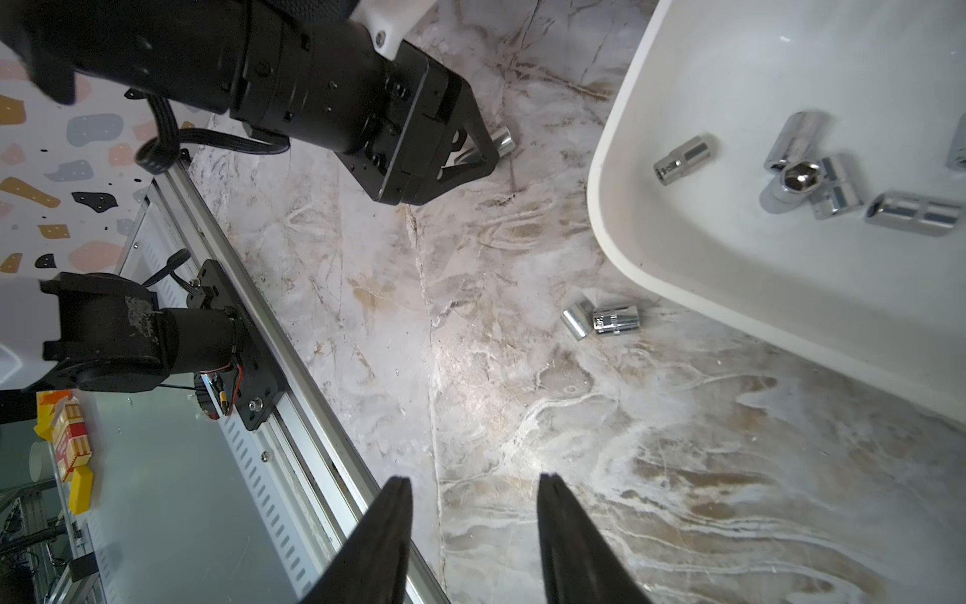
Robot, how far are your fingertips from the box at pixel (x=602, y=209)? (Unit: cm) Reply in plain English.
The box at pixel (x=602, y=209) sits 12.8 cm from the gripper's fingertips.
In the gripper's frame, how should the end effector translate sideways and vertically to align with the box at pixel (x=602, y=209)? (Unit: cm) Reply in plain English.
In gripper coordinates, pointing the fingers straight at the box at pixel (x=602, y=209) calls for a shift of 5.9 cm right and 5.2 cm up.
